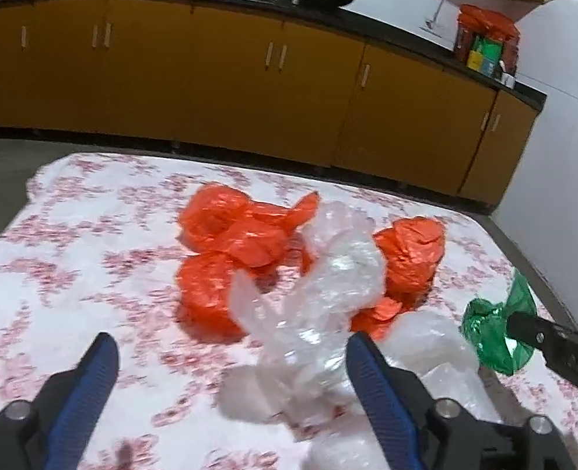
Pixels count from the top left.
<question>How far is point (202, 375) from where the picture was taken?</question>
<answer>0.178 meters</answer>
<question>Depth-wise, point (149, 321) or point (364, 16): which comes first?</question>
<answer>point (149, 321)</answer>
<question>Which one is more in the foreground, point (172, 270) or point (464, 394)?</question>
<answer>point (464, 394)</answer>
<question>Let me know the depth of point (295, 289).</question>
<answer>0.217 meters</answer>
